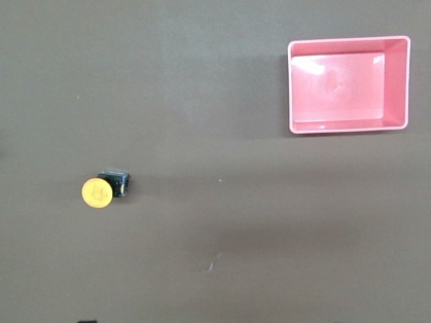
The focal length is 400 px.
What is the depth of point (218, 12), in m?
0.531
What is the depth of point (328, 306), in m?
0.613
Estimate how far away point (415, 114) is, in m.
0.552
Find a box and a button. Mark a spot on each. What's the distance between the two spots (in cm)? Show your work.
Box: at (346, 84), depth ≈ 54.5 cm
Button: at (99, 189), depth ≈ 50.5 cm
Difference in the image plane ≈ 35.4 cm
Depth difference = 54.5 - 50.5 = 4.0 cm
Total distance = sqrt(difference in the image plane^2 + depth difference^2) = sqrt(35.4^2 + 4.0^2) = 35.6 cm
